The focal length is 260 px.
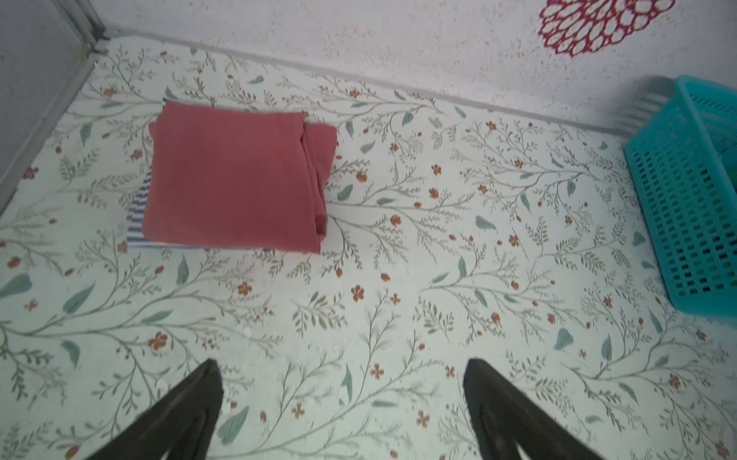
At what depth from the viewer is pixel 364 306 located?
294 millimetres

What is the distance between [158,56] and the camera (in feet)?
1.251

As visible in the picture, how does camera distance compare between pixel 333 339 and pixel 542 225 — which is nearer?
pixel 333 339

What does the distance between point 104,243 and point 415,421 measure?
372 millimetres

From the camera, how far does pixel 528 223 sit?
37.0 centimetres

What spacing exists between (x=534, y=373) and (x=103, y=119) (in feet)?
1.980

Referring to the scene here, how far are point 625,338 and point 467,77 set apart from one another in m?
0.415

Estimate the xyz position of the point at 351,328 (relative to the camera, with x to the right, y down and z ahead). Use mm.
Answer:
(2, 104, 284)

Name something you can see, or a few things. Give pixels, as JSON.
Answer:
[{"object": "basket", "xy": [686, 191]}]

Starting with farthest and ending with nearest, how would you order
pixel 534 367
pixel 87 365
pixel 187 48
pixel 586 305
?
pixel 187 48, pixel 586 305, pixel 534 367, pixel 87 365

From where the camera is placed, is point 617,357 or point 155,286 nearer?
point 155,286

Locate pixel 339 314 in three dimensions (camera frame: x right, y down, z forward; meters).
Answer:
(-0.011, 0.090, 0.287)

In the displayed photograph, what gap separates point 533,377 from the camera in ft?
0.964

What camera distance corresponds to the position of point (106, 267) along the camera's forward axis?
270 millimetres

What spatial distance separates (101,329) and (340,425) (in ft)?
0.813

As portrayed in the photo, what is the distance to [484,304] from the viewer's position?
1.037ft

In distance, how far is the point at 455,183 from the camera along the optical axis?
37.8 cm

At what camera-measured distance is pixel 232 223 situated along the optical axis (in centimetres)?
23.9
